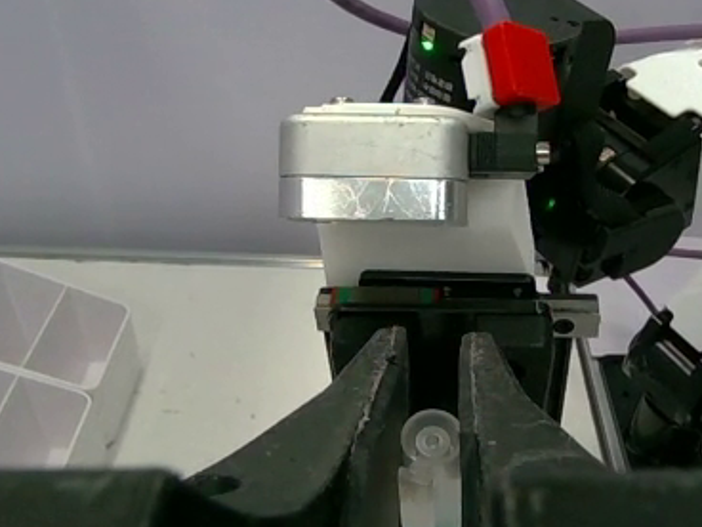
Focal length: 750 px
(1) State the distance between the gripper fingertips and the marker at (428, 478).
Solution: The gap is 25 millimeters.
